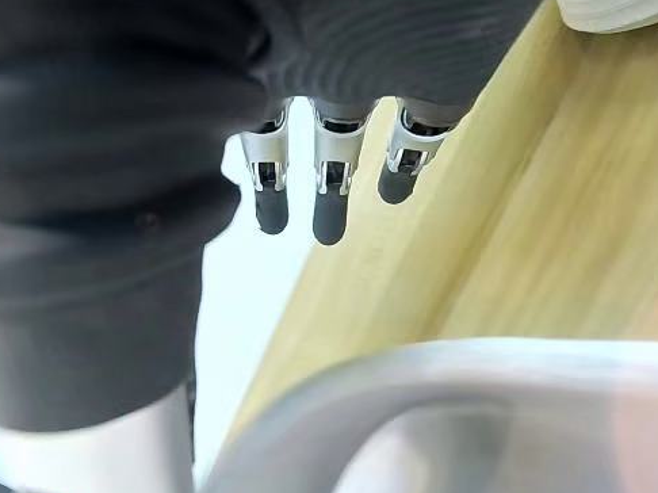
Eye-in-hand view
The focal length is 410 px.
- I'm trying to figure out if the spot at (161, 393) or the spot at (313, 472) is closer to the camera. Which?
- the spot at (161, 393)
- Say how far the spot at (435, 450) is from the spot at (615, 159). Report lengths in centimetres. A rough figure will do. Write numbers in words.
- eleven centimetres
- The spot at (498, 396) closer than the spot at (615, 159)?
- yes
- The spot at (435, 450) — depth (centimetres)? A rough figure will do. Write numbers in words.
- thirteen centimetres
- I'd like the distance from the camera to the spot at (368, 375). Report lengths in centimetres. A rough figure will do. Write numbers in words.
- thirteen centimetres
